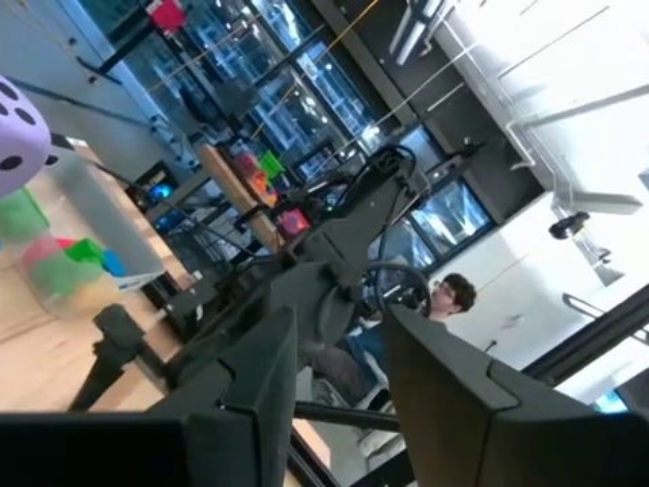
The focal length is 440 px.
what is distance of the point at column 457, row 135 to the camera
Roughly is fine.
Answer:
About 443 cm.
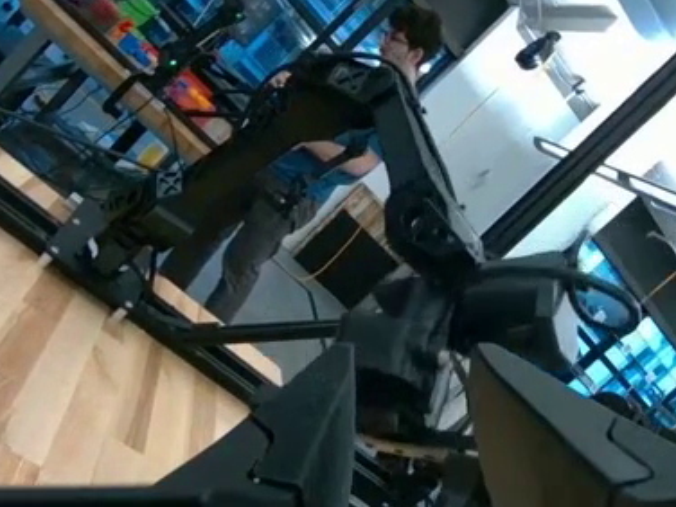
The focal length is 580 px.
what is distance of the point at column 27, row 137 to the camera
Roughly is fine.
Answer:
About 253 cm.
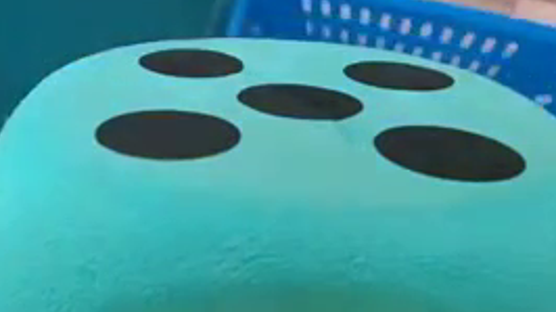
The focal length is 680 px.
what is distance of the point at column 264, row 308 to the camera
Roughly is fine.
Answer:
About 6 cm.
